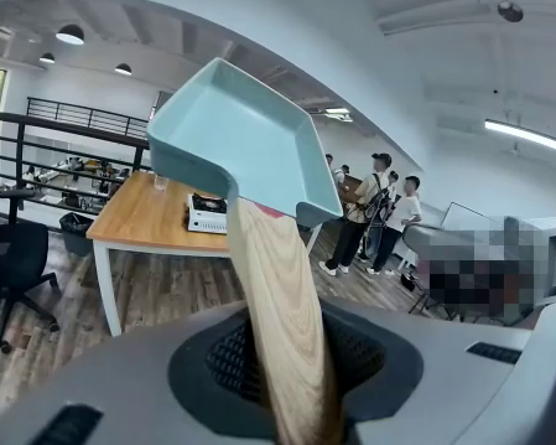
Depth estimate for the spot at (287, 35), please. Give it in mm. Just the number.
1295
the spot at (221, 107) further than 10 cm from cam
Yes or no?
yes
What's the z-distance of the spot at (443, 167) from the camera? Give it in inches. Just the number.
122.5
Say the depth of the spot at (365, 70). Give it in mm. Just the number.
1801
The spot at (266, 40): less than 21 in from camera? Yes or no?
no
